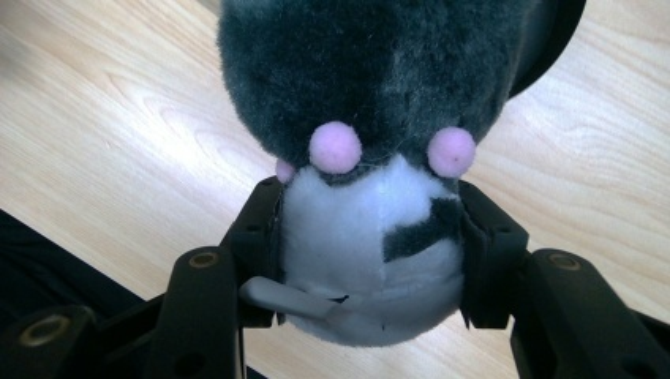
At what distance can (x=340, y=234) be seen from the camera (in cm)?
7.7

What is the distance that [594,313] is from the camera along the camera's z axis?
0.184 ft

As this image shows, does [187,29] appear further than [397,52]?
Yes

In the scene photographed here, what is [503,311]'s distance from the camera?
8.1 centimetres

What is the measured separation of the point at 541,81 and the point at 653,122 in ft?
0.265

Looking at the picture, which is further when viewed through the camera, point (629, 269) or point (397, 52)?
point (629, 269)

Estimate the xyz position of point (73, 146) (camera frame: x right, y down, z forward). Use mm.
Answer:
(-199, -33, 260)

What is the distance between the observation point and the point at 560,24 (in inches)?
8.42

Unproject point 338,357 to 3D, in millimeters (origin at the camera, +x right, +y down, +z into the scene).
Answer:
(4, 134, 272)

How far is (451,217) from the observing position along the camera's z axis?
83 mm

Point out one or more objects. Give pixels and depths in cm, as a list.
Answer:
- plush toy [367, 95]: 6.7 cm

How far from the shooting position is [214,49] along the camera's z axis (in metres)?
0.243

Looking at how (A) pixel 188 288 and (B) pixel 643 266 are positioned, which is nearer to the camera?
(A) pixel 188 288

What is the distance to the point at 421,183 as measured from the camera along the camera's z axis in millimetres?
77

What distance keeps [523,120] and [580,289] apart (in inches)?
8.11

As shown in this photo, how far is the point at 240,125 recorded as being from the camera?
0.818ft
